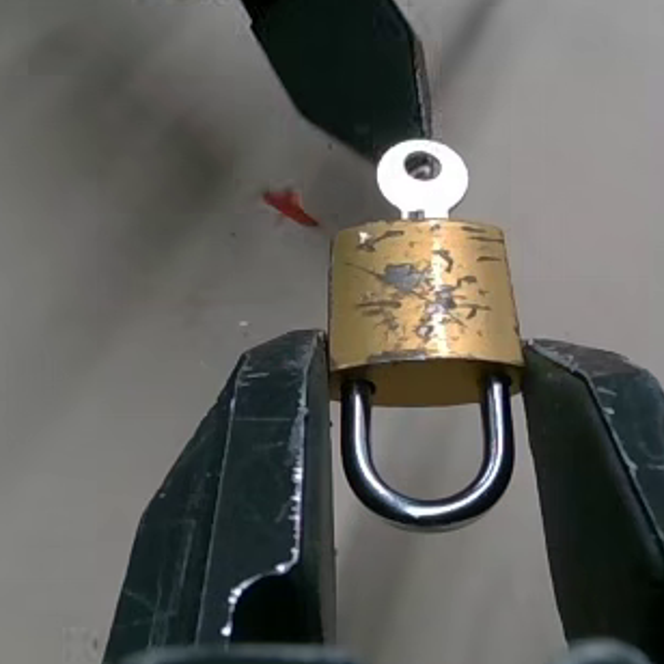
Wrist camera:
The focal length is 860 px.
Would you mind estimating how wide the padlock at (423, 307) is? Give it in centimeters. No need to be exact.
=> 2
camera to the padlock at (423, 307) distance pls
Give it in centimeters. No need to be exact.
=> 10
